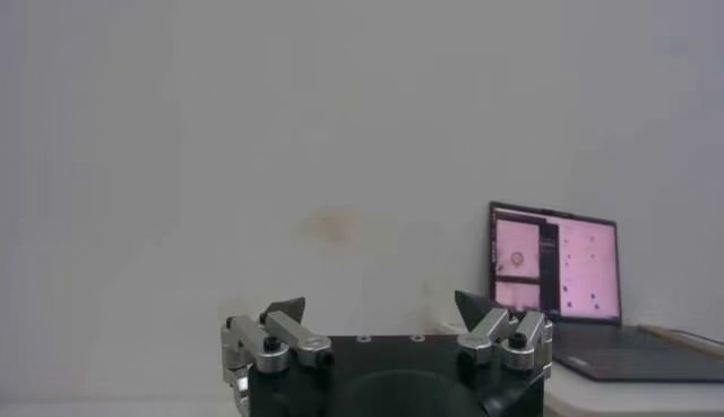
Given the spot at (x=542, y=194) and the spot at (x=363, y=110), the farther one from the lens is the spot at (x=542, y=194).
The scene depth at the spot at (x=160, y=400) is 0.605 m.
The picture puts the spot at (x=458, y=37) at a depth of 0.816 m.
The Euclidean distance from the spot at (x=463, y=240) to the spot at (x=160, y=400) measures 0.628 m.
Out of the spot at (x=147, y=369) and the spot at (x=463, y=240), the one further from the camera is the spot at (x=463, y=240).
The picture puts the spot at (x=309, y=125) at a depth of 0.711 m.
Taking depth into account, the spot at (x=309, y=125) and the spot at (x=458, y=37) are 0.395 m apart.
